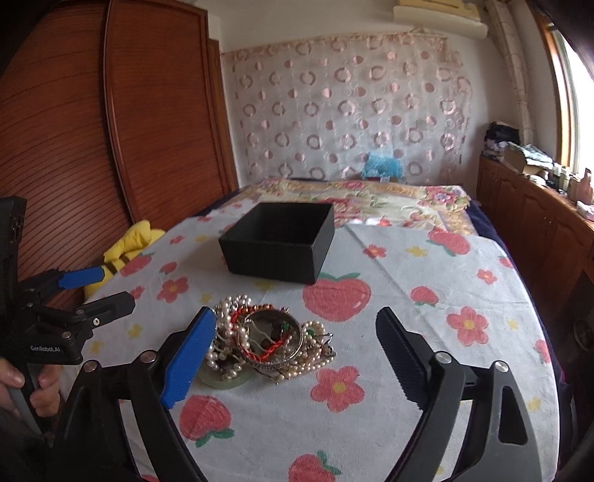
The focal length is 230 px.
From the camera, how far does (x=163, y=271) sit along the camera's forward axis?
1.124 feet

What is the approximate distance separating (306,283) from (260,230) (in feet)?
0.501

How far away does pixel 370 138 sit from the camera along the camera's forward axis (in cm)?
183.0

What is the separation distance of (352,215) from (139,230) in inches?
35.56

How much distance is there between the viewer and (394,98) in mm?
1538

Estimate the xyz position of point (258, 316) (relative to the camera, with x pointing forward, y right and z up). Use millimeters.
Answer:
(216, -36, -65)

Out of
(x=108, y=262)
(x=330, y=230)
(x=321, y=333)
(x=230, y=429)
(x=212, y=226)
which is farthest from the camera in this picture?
(x=108, y=262)

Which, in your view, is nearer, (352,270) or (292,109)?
(352,270)

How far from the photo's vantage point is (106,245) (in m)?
0.706

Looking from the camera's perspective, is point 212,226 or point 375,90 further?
point 375,90

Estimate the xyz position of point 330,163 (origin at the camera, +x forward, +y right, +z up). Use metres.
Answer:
(2.059, 0.325, 0.824)

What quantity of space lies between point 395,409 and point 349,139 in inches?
83.91

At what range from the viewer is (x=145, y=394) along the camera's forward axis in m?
0.047

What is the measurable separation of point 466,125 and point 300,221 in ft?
6.911

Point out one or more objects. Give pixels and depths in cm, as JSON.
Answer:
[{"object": "folded flowered quilt", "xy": [371, 200], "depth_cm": 119.7}]

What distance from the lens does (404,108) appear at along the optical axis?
155.1 cm

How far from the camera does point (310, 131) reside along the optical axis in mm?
1940

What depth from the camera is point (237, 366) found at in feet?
0.571
